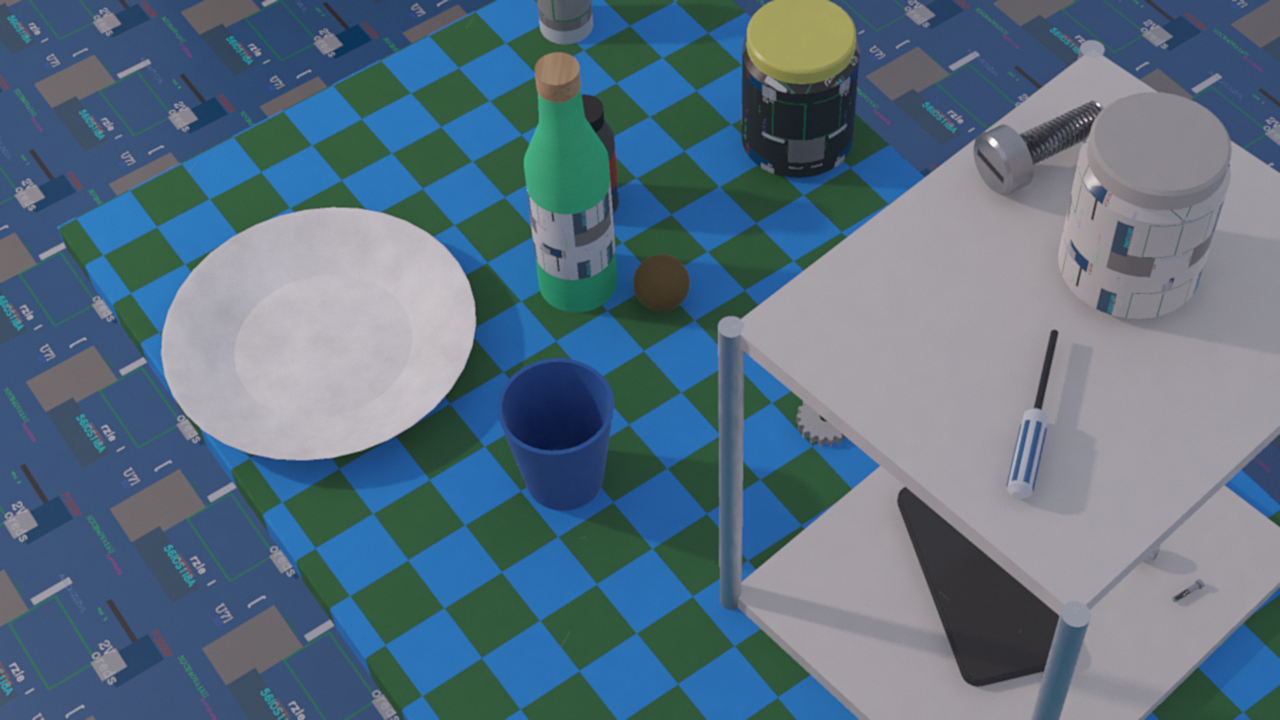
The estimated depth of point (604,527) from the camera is 140 centimetres.
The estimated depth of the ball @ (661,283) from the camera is 147 centimetres.
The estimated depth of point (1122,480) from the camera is 104 centimetres.
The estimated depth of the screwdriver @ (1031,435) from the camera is 104 centimetres.
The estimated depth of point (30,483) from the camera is 222 centimetres.
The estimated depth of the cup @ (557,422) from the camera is 142 centimetres.
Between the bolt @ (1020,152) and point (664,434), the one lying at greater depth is point (664,434).
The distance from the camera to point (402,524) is 140 centimetres.
